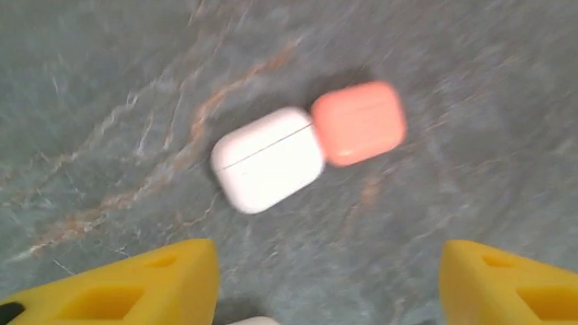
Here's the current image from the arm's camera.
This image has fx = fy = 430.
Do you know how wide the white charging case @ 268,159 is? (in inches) Around 2.3 inches, I'd say.
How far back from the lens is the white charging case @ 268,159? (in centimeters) It's about 22.6 centimeters away.
